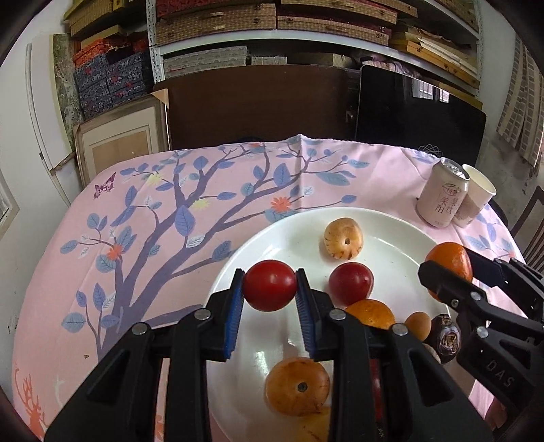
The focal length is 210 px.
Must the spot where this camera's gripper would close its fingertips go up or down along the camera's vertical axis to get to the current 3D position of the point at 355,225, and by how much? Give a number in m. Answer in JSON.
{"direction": "up", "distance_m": 0.033}

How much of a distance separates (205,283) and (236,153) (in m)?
0.247

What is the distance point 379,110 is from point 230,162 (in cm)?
79.3

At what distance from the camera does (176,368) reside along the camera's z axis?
5.0cm

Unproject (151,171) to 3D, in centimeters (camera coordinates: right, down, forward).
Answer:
(-21.3, -9.5, 32.8)

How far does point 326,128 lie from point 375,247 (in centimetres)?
83.8

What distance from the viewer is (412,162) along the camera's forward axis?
1.175 ft

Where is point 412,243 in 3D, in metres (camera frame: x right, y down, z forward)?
(0.155, 0.021, 0.188)

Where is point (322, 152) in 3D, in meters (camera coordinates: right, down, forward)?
(0.098, -0.132, 0.362)

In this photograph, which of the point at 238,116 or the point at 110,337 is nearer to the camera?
the point at 110,337

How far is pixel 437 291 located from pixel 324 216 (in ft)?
0.443

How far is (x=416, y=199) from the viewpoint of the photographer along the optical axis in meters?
0.275

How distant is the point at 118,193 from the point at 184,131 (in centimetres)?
68.6

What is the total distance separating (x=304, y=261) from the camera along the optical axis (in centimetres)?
19.4

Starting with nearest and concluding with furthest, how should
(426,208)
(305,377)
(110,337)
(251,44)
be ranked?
(305,377), (110,337), (426,208), (251,44)

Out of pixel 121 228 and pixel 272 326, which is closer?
pixel 272 326

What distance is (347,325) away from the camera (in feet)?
0.232

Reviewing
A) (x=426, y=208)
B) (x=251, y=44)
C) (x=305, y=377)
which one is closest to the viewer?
(x=305, y=377)

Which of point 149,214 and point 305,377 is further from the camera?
point 149,214

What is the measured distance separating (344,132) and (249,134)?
17.86 inches

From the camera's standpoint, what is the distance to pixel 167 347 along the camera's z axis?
6.5 cm

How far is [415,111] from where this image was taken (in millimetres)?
704

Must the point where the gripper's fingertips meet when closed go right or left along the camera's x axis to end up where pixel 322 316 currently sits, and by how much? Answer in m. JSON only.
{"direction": "right", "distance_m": 0.023}

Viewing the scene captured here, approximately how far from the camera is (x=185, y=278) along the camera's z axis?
0.626 feet

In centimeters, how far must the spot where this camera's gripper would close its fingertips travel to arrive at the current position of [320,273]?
7.6

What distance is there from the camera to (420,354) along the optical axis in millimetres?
49

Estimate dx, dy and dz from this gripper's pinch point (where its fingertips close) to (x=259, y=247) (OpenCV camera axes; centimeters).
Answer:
(-0.8, -1.4, 5.3)
